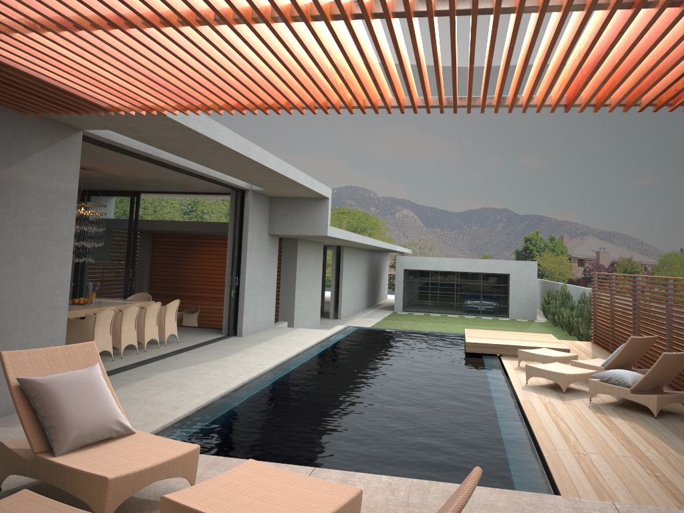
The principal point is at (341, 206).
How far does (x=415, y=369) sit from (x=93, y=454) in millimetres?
7173

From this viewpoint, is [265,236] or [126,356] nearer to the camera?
[126,356]

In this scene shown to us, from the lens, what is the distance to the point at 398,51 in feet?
11.8

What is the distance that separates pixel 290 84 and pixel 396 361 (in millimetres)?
7475

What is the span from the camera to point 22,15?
3278 millimetres

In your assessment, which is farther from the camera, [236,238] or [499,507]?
[236,238]

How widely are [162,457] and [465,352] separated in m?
9.53

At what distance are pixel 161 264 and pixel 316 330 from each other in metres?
6.36

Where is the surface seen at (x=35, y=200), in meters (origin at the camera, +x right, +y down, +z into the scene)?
(-3.42, -0.07, 6.58)

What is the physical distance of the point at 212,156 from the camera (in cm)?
898

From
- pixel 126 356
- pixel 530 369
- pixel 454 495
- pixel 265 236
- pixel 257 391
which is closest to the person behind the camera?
pixel 454 495

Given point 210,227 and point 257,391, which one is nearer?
point 257,391

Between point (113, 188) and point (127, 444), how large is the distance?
11.4 metres

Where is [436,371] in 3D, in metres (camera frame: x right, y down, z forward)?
(1.58, 2.75, 9.87)

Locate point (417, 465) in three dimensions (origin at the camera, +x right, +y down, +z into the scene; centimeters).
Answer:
(67, 232, 530)

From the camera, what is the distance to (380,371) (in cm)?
973

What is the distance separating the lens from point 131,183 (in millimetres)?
13050

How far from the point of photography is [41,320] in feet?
22.1

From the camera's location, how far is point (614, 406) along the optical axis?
7.88m

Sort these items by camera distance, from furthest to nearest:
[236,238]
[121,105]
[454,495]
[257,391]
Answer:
[236,238] > [257,391] > [121,105] > [454,495]

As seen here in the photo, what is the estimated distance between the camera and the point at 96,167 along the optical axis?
425 inches

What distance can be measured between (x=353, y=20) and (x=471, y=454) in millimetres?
4325

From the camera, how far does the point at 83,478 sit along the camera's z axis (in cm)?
322
